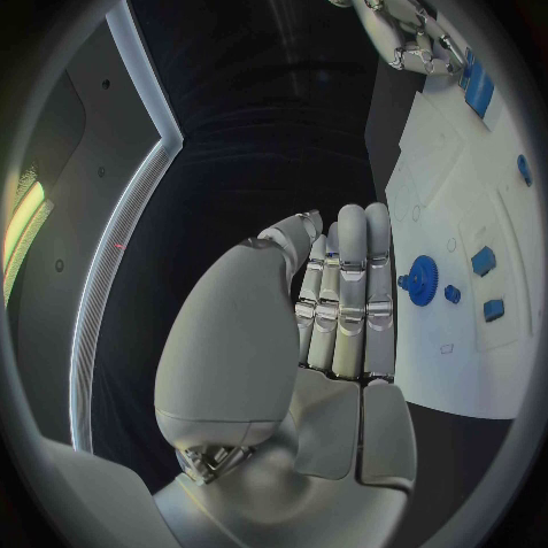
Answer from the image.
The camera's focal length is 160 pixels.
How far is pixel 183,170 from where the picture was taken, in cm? Around 108.0 cm.
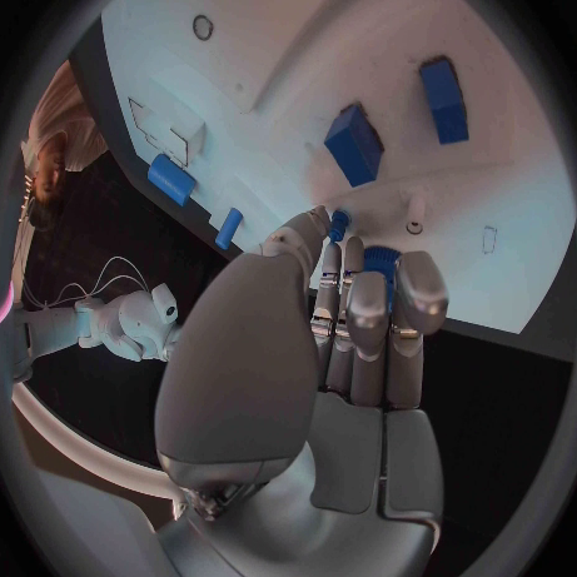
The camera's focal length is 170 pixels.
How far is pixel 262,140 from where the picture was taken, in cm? Around 9.5 cm.
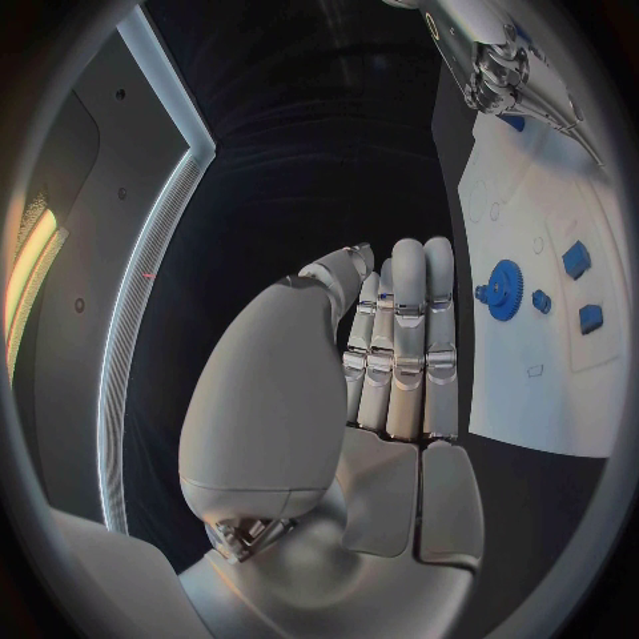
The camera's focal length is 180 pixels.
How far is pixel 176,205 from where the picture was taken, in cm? Around 105.4 cm.
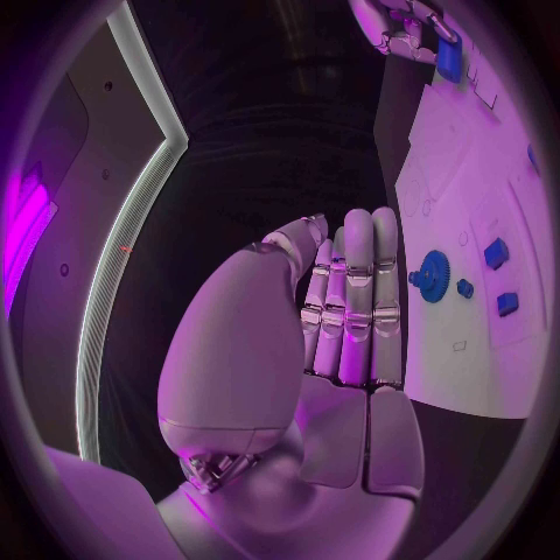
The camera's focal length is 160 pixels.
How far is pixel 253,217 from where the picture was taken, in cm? Around 73.8 cm.
